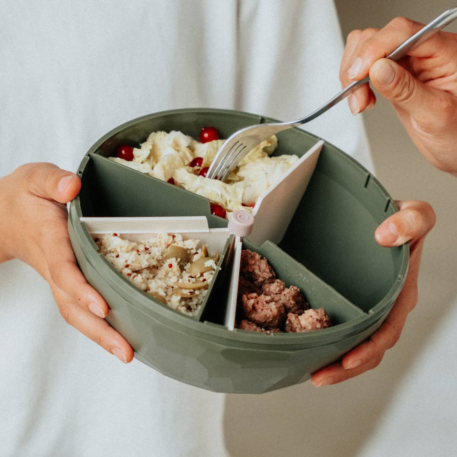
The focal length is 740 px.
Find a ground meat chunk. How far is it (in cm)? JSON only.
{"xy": [307, 320], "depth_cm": 48.9}
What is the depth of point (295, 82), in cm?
76.2
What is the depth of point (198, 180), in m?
0.591
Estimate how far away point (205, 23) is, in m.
0.691
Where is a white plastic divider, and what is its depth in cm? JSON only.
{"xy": [157, 227], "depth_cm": 53.4}
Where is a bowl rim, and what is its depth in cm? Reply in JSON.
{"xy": [212, 327], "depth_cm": 44.8}
